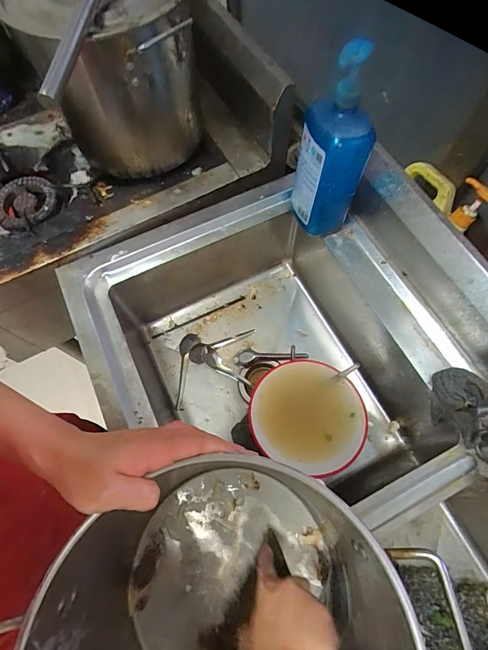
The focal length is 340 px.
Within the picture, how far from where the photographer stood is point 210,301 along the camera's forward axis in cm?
81.9

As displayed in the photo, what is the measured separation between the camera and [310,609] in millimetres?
322

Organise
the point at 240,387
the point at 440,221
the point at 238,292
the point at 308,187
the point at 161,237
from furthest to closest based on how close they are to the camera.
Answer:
1. the point at 238,292
2. the point at 240,387
3. the point at 161,237
4. the point at 308,187
5. the point at 440,221

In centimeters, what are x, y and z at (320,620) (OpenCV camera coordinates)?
(7.1, 27.3, 31.3)

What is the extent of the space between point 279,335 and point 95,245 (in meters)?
0.431

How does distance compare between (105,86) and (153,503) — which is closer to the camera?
(153,503)

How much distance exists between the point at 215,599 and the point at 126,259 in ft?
1.798

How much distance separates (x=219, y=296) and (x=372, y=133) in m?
0.469

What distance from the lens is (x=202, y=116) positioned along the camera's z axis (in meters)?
0.793

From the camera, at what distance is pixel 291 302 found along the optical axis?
82.7 cm

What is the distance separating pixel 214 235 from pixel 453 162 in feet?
1.361

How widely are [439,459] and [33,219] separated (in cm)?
83.4

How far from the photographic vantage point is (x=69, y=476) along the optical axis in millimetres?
253

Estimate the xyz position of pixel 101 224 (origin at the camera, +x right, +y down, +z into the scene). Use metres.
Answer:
(-0.270, -0.191, 0.642)

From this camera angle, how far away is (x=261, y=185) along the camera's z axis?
2.263ft

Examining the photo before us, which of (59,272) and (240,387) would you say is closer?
(59,272)

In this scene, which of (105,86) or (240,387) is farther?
(240,387)

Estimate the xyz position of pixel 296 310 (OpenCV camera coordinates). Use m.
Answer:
(0.127, -0.034, 0.820)

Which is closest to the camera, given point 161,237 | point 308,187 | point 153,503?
point 153,503

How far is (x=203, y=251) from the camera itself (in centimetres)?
68.1

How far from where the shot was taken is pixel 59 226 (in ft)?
2.130

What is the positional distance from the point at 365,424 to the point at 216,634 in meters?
0.360

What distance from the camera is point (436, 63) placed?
2.066 ft
